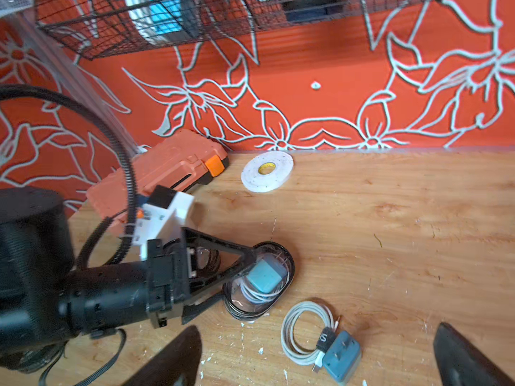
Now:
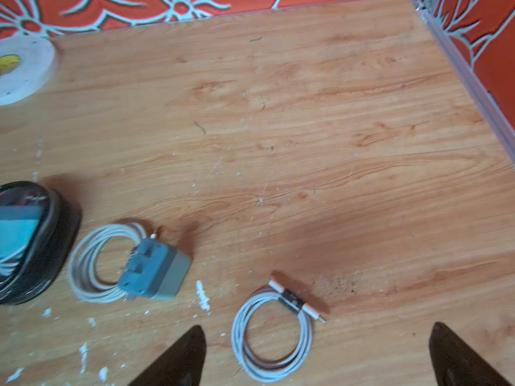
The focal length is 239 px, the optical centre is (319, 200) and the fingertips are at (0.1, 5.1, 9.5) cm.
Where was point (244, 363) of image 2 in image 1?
out of view
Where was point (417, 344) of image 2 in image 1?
out of view
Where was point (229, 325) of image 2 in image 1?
out of view
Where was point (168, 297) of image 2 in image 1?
[343, 385]
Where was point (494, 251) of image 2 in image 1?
out of view
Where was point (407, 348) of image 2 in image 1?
out of view
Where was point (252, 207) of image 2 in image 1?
[417, 329]
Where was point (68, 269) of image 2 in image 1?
[281, 324]
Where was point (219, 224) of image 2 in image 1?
[385, 333]
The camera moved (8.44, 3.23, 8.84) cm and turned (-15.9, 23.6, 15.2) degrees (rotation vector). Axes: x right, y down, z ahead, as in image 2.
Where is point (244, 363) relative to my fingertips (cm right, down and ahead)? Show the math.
Match in image 1: out of view, so can't triangulate
Depth ≈ 20.2 cm
Right of the camera ≈ -6.3 cm
Down from the camera ≈ 12.8 cm
Offset = (right, down, depth) − fingertips = (-6.3, 12.8, 20.2) − (0.1, 5.1, 9.5) = (-6.4, 7.7, 10.7) cm
Between the fingers? no
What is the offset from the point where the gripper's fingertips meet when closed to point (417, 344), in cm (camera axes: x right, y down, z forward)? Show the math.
Match in image 1: out of view, so can't triangulate
Depth ≈ 21.4 cm
Right of the camera ≈ 8.8 cm
Down from the camera ≈ 12.0 cm
Offset = (right, down, depth) − fingertips = (8.8, 12.0, 21.4) − (0.1, 5.1, 9.5) = (8.7, 6.9, 11.9) cm
Between the fingers? no
